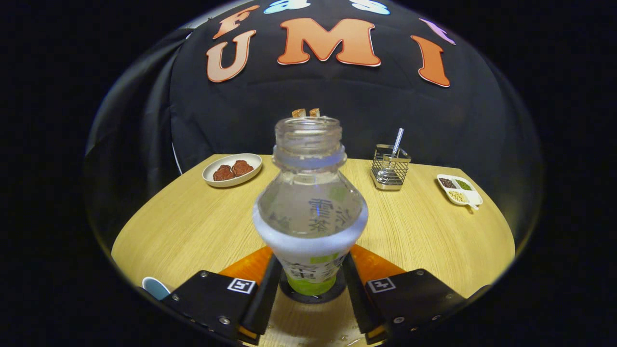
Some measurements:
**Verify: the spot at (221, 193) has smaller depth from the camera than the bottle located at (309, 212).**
No

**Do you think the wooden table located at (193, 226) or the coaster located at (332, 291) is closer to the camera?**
The coaster

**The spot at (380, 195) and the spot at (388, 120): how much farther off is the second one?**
10.3 cm

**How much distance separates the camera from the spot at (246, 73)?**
44.8 cm

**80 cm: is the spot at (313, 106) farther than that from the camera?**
No

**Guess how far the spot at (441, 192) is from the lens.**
34.2 cm

